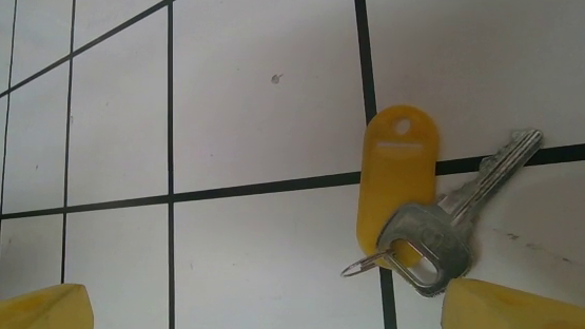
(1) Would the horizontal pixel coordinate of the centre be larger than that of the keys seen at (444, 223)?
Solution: No
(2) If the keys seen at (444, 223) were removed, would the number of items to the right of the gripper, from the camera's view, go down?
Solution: Yes
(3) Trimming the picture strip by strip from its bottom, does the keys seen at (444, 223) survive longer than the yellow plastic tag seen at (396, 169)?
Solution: No
